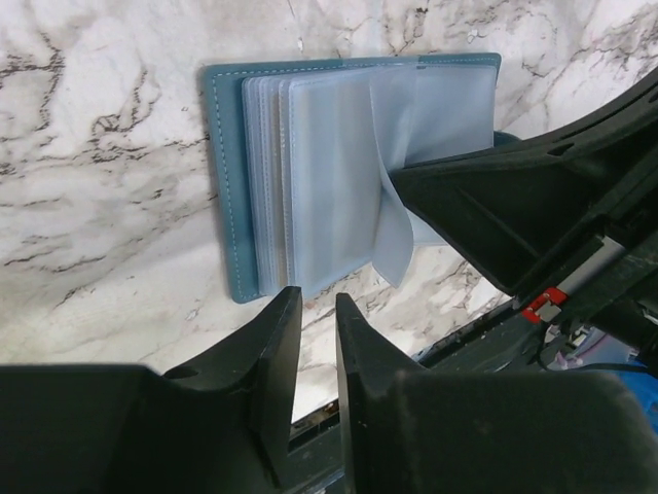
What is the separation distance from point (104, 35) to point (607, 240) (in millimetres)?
183

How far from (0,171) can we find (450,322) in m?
0.289

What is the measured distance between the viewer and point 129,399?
0.033 metres

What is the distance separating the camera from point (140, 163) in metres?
0.145

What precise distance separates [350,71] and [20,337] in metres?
0.163

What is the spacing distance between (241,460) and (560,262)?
5.79 inches

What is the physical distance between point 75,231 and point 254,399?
115 millimetres

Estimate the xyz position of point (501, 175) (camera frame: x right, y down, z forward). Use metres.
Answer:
(0.073, -0.033, 0.172)

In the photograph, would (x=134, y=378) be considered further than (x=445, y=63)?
No

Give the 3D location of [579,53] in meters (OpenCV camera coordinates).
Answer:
(0.160, -0.129, 0.257)

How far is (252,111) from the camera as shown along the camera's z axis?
14.9 cm

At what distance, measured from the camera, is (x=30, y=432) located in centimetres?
3.1

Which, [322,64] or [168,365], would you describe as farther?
[168,365]

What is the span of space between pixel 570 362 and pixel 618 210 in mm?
455

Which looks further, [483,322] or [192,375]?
[483,322]

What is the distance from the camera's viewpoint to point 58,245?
142 mm

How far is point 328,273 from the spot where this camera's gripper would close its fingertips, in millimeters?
47

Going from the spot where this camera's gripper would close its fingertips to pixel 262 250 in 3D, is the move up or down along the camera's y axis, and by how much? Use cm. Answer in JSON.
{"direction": "up", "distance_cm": 1.9}

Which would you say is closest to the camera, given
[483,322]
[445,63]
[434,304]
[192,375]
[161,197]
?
[192,375]

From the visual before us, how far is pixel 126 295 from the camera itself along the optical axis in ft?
0.537

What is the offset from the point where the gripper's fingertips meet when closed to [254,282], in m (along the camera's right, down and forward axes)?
(-0.030, -0.004, 0.042)

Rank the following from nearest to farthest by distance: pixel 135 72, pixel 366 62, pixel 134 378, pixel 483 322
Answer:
pixel 134 378 → pixel 135 72 → pixel 366 62 → pixel 483 322

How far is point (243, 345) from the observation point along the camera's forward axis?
0.093 meters

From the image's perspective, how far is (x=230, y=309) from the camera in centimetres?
19.6

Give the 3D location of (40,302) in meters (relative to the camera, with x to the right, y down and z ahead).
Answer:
(-0.107, 0.018, 0.147)

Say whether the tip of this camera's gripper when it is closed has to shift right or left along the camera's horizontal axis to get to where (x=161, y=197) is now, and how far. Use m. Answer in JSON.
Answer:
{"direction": "left", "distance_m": 0.059}

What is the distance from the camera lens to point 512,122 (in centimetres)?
25.1
